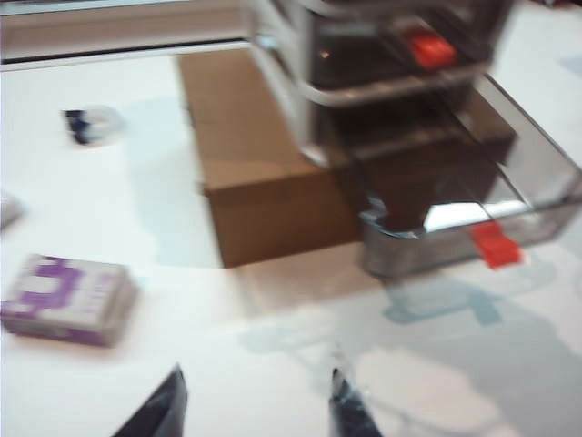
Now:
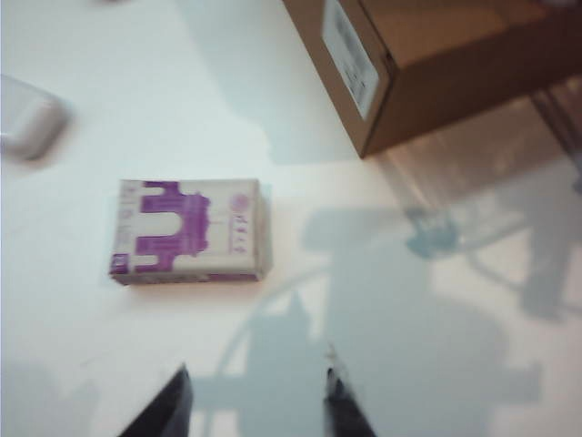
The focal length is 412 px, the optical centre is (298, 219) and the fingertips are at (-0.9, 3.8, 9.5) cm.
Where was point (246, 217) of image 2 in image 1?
[103, 288]
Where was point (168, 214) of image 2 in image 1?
[51, 279]
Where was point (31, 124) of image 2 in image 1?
out of view
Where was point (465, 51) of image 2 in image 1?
[261, 188]
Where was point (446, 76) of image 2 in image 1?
[260, 206]
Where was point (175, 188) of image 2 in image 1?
[62, 262]
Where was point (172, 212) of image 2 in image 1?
[55, 278]
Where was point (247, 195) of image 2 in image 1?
[111, 273]
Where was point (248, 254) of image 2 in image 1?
[95, 316]
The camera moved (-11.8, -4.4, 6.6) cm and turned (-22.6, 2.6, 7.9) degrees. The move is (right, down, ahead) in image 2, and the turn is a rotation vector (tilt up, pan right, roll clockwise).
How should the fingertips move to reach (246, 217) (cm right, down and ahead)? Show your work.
Match in image 1: (103, 288)
Lens distortion: small
Corrected for the turn = (103, 288) rotated by (22.6, -2.6, -7.9) degrees = (80, 152)
Parallax in x = 80 - 246 = -166 px
Pixels from centre = 80 - 298 = -218 px
Depth = (focal length * move right - pixels from centre * move ahead) / parallax = (412 * (-11.8) - (-218) * 6.6) / (-166) = (-4861.6 - (-1438.8)) / (-166) = -3422.8 / (-166) = 20.6 cm
Right of the camera = (x - centre x) * depth / focal length = (246 - 298) * 20.6 / 412 = -2.6 cm
Down from the camera = (y - centre y) * depth / focal length = (217 - 219) * 20.6 / 412 = -0.1 cm
From the fingertips = (right, down, depth) - fingertips = (-2.6, -0.1, 20.6) - (-0.9, 3.8, 9.5) = (-1.7, -3.9, 11.1) cm
Would closing now pinch that exact spot? no
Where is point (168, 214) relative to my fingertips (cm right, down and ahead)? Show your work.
Match in image 1: (51, 279)
Lens distortion: small
Corrected for the turn = (51, 279) rotated by (22.6, -2.6, -7.9) degrees = (23, 150)
Parallax in x = 23 - 168 = -145 px
Pixels from centre = 23 - 298 = -275 px
Depth = (focal length * move right - pixels from centre * move ahead) / parallax = (412 * (-11.8) - (-275) * 6.6) / (-145) = (-4861.6 - (-1815)) / (-145) = -3046.6 / (-145) = 21.0 cm
Right of the camera = (x - centre x) * depth / focal length = (168 - 298) * 21.0 / 412 = -6.6 cm
Down from the camera = (y - centre y) * depth / focal length = (214 - 219) * 21.0 / 412 = -0.3 cm
From the fingertips = (right, down, depth) - fingertips = (-6.6, -0.3, 21.0) - (-0.9, 3.8, 9.5) = (-5.7, -4.1, 11.5) cm
Would closing now pinch that exact spot? no
